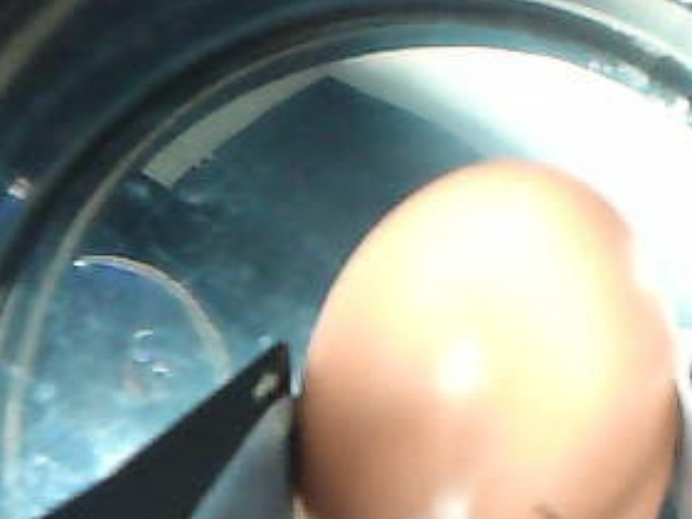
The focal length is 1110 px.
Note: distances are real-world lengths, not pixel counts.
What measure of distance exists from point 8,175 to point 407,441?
104mm

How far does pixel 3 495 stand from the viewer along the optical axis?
189 mm

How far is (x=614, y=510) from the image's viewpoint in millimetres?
109

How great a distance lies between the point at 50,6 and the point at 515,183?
90 mm

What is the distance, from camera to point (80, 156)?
0.192 metres

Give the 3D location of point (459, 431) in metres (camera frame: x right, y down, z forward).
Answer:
(0.011, 0.016, 0.105)

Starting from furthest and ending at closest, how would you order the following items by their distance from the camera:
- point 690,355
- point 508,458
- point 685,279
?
point 685,279 > point 690,355 > point 508,458

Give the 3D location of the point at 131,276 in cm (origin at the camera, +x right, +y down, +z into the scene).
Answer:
(-3.6, 0.3, 19.5)

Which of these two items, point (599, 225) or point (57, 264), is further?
point (57, 264)

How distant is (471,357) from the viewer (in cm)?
10.7

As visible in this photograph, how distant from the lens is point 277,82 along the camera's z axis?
196 mm

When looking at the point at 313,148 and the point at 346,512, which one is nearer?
the point at 346,512

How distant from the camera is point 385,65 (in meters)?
0.195

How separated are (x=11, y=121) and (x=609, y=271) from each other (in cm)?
10.8

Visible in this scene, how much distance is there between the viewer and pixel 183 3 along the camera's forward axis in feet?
0.600

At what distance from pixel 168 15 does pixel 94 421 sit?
6.7 centimetres

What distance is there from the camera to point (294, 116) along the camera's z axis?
0.196 m

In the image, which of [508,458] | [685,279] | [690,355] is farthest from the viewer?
[685,279]

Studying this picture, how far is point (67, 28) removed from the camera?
179 mm

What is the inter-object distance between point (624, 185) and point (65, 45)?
0.309ft

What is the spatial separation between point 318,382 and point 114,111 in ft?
0.292

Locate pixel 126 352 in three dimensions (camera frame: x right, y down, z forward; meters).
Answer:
(-0.036, 0.015, 0.192)

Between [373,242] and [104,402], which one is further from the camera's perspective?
[104,402]
